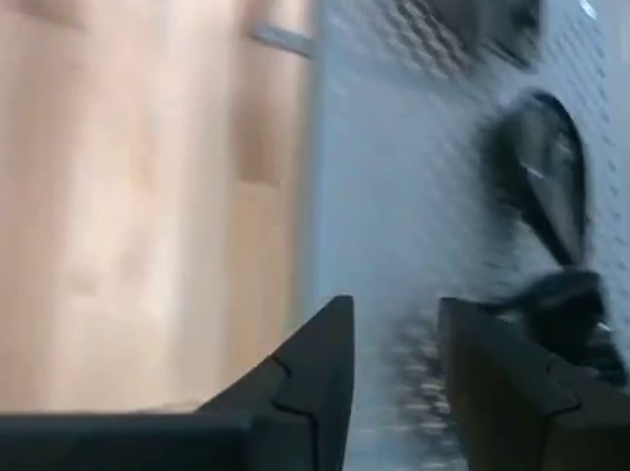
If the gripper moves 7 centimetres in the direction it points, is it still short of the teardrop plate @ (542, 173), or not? Yes
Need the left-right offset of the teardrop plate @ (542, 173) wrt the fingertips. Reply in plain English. Taken left-right from the claw, the teardrop plate @ (542, 173) is located 3.3 inches to the right.
